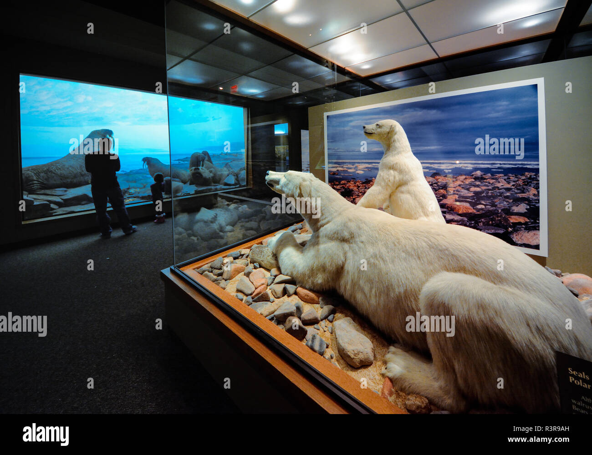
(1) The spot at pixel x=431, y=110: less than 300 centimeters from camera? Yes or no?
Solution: Yes
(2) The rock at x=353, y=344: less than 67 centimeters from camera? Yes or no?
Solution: No
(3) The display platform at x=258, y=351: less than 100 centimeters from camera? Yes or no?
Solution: No
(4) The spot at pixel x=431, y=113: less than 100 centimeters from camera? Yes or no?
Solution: No
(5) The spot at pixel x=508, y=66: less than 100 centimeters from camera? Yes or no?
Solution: No
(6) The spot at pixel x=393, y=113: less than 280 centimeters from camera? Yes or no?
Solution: Yes
